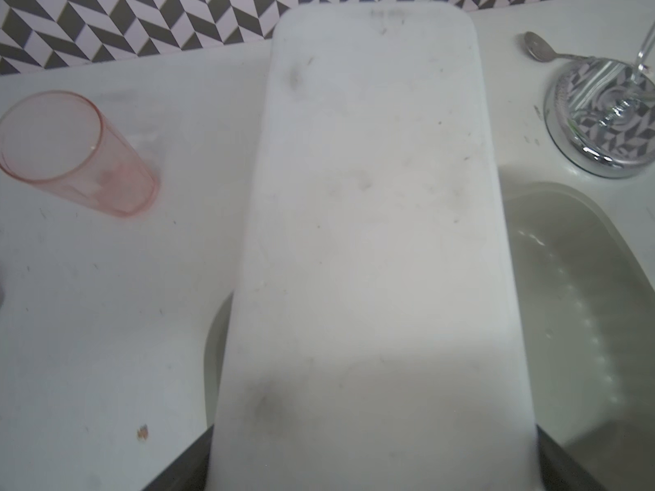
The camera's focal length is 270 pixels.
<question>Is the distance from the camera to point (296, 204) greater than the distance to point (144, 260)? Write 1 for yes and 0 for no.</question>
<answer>0</answer>
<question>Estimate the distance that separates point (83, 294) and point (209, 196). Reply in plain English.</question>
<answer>It comes to 14.2 centimeters.</answer>
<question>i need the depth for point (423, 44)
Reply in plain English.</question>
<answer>10.3 centimeters or so.</answer>
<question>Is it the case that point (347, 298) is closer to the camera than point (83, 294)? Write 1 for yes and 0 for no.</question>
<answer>1</answer>
